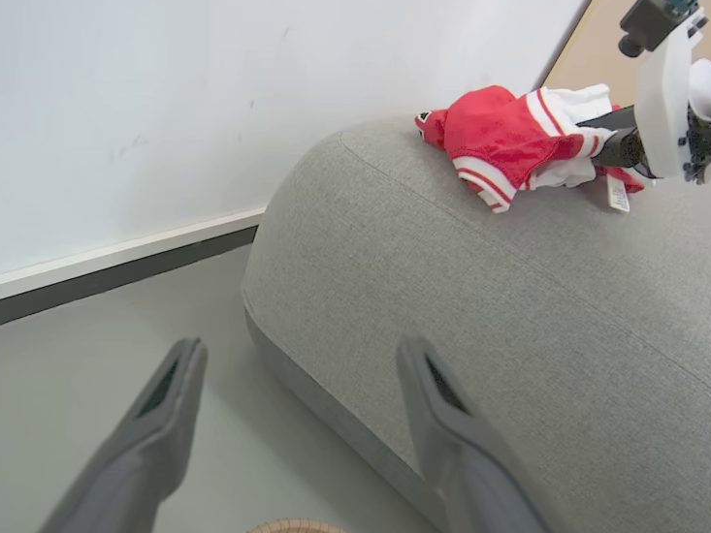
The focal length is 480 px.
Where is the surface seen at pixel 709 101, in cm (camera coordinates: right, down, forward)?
(24.0, -11.2, 35.8)

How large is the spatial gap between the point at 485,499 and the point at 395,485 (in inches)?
18.42

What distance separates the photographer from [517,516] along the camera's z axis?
0.065 metres

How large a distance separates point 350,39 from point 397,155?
0.393 m

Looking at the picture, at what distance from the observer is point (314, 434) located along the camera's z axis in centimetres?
57.2

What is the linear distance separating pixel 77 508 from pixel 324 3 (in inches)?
28.44

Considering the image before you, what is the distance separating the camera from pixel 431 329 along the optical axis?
0.409 m

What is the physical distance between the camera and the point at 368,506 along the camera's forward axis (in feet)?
1.715

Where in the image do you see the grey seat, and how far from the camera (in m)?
(540, 350), 0.375 m

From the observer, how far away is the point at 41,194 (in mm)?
474

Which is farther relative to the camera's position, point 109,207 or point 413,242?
point 109,207

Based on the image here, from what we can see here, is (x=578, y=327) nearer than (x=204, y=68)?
Yes

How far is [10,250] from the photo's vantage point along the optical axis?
475 mm

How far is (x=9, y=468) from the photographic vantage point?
0.390m

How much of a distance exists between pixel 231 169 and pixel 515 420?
52.2cm

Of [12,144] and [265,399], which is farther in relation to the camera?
[265,399]

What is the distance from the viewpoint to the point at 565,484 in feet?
1.223

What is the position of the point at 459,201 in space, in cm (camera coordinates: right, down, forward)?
(8.7, -5.4, 42.3)
